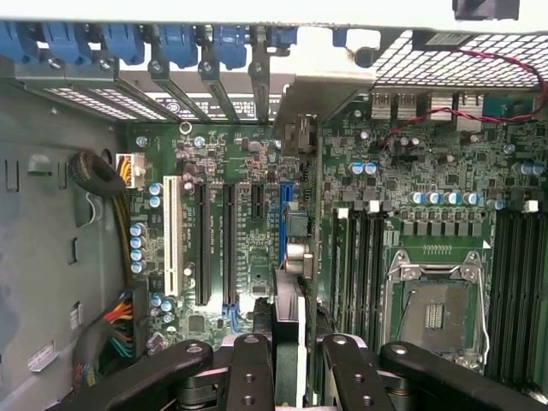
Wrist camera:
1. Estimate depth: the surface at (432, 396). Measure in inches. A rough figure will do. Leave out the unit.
3
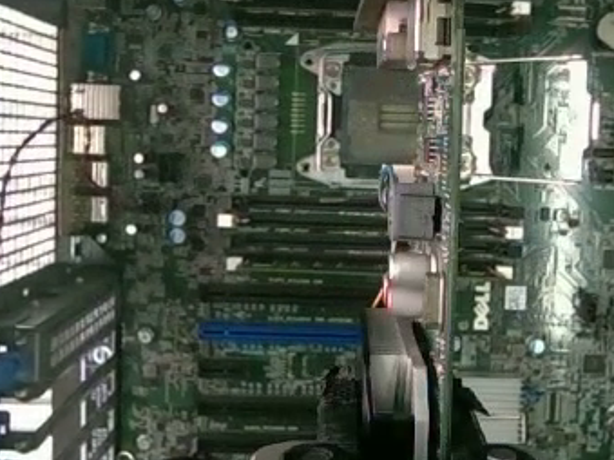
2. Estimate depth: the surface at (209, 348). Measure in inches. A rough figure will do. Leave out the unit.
15
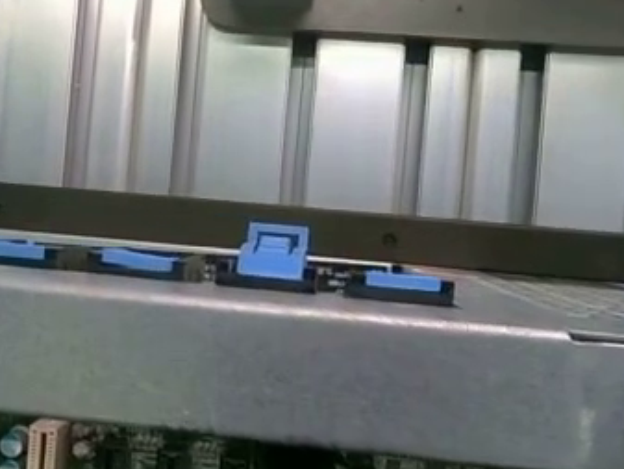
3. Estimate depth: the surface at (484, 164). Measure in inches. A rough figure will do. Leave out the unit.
10
